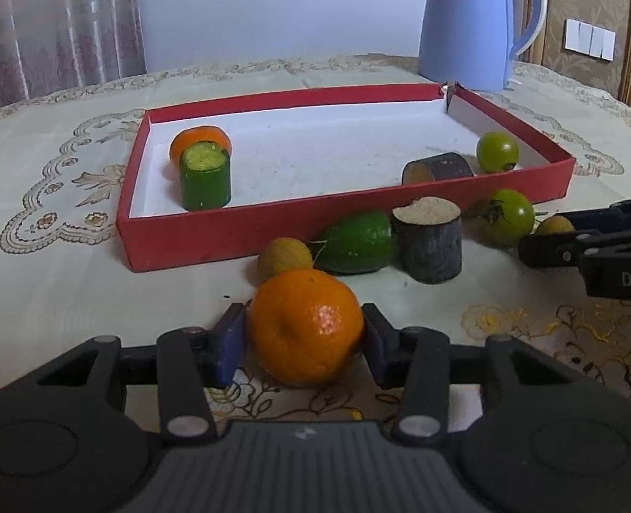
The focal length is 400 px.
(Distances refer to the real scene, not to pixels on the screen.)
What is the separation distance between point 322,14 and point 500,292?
3.714ft

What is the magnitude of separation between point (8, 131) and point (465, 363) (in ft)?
1.884

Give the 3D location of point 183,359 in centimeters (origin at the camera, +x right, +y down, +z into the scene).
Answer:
(-3.1, 2.5, 8.7)

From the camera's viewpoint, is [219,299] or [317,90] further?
[317,90]

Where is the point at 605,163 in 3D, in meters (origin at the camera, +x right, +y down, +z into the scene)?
(0.314, -0.091, 0.333)

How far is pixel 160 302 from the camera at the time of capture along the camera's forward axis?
0.181 meters

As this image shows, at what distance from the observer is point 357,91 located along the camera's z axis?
361mm

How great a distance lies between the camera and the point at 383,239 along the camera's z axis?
0.620 feet

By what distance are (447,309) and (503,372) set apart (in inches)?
4.12

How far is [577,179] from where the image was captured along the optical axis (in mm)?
297

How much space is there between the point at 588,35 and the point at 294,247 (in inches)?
44.72

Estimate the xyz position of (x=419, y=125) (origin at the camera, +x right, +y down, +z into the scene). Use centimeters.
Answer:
(10.5, -12.8, 36.8)

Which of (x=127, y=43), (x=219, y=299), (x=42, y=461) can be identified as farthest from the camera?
(x=127, y=43)

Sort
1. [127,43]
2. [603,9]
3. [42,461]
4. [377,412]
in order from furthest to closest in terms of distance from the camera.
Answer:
[127,43]
[603,9]
[377,412]
[42,461]

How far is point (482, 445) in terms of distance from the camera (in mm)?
55

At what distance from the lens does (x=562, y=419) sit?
0.188 ft

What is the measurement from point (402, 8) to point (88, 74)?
99.5cm

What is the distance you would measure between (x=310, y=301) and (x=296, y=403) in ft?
0.140

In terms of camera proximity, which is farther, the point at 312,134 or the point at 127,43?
the point at 127,43

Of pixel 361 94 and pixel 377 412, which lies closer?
pixel 377 412

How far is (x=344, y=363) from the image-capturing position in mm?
128

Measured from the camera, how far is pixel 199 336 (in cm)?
10.7

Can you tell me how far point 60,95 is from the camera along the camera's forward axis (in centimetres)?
52.0
